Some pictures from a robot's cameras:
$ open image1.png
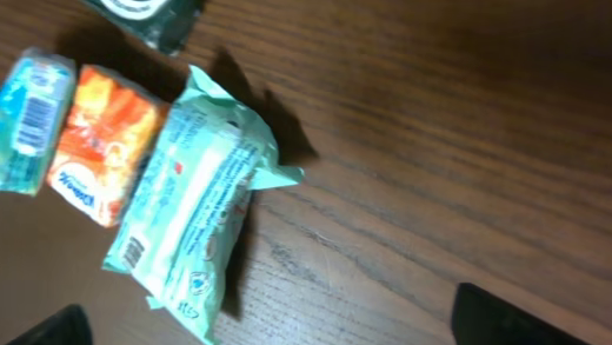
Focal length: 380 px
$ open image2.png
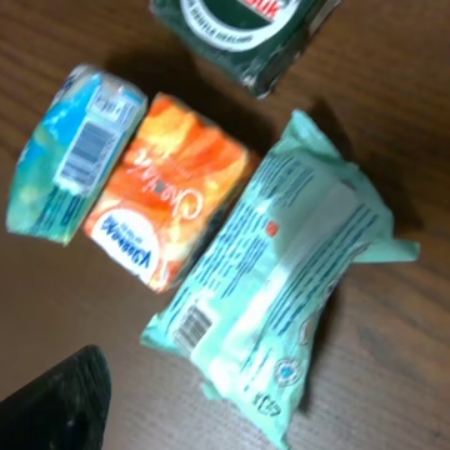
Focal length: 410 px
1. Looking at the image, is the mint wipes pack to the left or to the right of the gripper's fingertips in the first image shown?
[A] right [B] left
[B]
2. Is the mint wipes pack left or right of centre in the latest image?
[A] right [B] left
[A]
